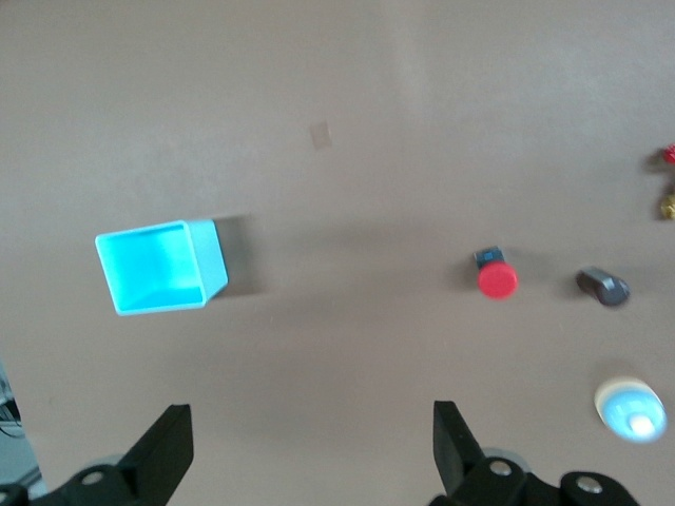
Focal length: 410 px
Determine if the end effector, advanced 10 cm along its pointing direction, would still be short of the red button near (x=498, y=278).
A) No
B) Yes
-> B
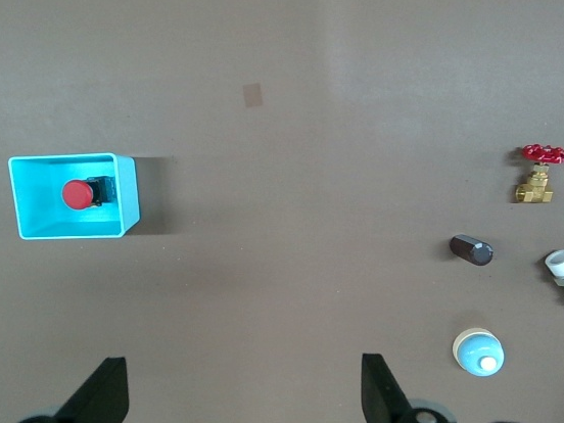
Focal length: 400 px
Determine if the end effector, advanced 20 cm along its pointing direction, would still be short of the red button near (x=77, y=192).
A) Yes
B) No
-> A
